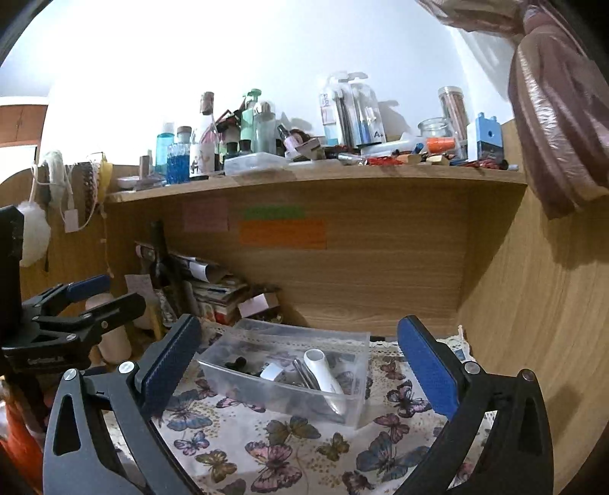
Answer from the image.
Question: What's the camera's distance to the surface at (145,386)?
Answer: approximately 5.8 centimetres

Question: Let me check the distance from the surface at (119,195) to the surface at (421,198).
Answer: approximately 61.9 centimetres

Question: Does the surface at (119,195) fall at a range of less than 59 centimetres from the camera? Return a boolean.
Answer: true

